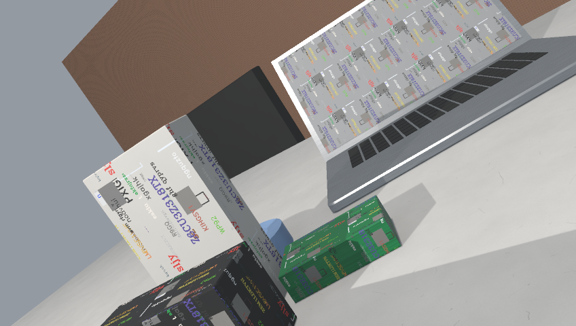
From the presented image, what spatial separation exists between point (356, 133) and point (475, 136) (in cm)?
26.7

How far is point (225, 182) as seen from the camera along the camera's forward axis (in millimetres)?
413

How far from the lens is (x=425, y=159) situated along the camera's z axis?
510 mm

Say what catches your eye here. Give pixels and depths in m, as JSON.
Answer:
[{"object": "laptop", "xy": [413, 83], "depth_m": 0.732}, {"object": "box", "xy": [337, 249], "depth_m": 0.369}]

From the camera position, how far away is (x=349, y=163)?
648 millimetres

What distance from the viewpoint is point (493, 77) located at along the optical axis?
1.998 ft

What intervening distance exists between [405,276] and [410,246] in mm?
39

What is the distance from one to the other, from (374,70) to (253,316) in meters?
0.533

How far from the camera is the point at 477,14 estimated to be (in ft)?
2.382

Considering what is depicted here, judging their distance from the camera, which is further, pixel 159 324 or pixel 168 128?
pixel 168 128

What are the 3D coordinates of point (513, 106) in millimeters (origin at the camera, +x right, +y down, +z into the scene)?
(226, -56, 492)

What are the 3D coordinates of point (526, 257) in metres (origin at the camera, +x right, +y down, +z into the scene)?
(0.129, 0.051, 0.266)

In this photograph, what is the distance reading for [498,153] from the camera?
16.41 inches

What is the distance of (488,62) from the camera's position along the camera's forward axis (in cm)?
70.2

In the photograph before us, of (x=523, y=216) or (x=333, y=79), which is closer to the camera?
(x=523, y=216)

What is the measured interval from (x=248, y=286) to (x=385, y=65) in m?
0.521

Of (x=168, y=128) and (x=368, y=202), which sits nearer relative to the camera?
(x=168, y=128)

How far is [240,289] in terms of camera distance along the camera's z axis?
31.3 cm
